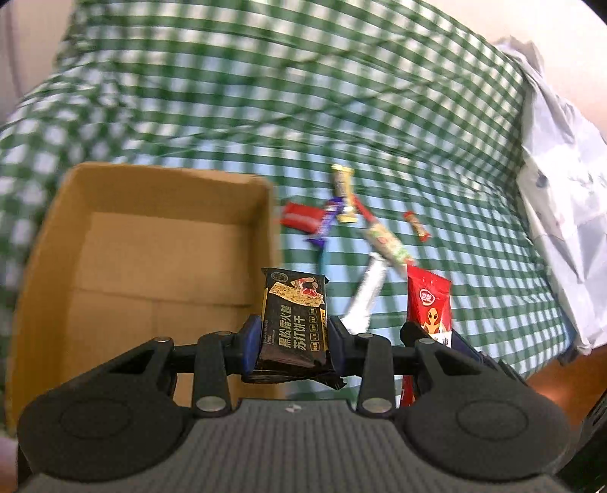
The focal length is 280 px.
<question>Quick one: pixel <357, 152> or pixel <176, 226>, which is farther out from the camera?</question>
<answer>pixel <357, 152></answer>
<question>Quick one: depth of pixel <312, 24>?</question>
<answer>about 44.0 centimeters</answer>
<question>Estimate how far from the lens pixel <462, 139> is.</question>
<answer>about 67.4 centimeters</answer>
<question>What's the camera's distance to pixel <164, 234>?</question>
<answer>about 38.8 centimeters</answer>
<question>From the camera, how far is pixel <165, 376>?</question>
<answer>about 7.5 centimeters</answer>
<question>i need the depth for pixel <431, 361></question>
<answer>about 7.7 centimeters</answer>
